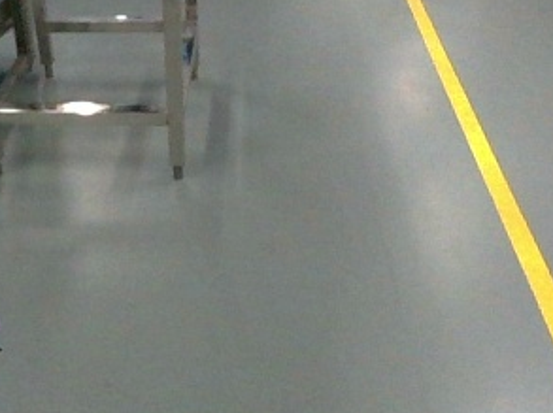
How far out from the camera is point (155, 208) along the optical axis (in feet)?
5.86

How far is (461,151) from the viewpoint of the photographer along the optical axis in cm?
205.4

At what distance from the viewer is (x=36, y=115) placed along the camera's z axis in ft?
5.82

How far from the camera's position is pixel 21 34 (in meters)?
2.25

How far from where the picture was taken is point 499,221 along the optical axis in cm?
180.4

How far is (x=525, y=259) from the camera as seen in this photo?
5.549 feet

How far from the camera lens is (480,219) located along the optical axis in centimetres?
180.8

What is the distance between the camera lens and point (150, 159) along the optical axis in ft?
6.44
